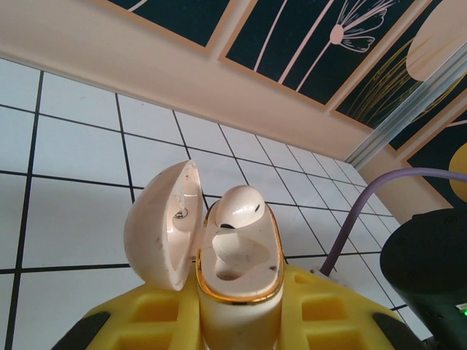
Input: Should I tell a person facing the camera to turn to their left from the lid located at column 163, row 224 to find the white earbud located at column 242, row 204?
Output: yes
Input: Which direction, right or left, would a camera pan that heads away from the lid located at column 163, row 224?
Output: right
